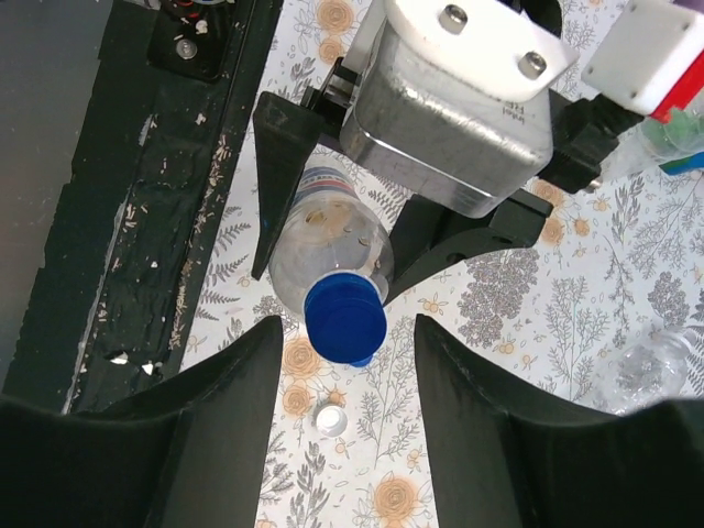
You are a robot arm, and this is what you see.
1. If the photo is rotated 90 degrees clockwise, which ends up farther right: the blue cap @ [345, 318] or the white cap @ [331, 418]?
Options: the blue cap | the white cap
the blue cap
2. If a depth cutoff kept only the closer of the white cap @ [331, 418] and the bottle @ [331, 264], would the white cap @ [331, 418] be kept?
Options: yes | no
no
